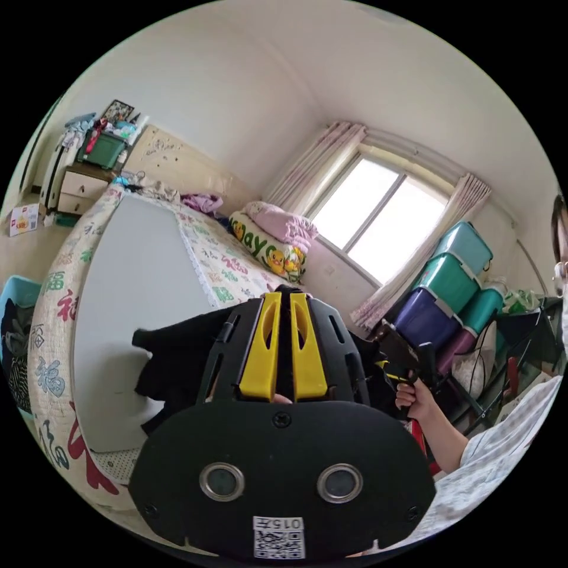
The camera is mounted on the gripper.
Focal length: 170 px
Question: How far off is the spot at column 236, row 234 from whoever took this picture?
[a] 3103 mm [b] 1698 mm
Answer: [b] 1698 mm

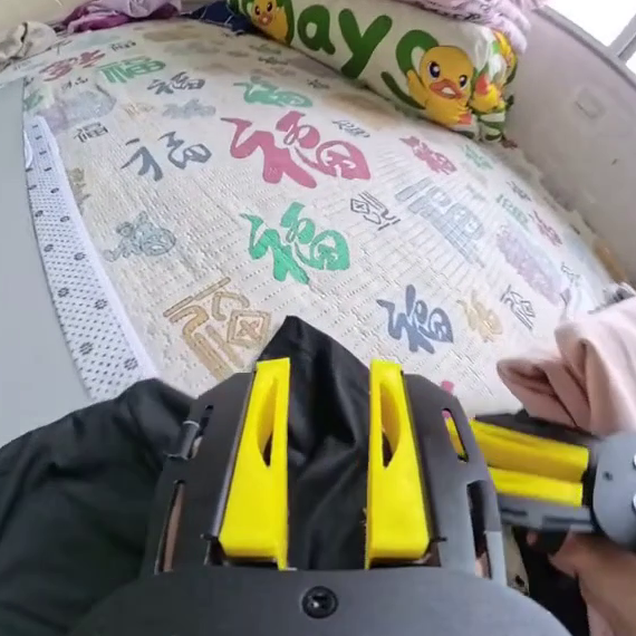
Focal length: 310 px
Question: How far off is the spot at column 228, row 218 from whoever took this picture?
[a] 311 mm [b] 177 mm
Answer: [a] 311 mm

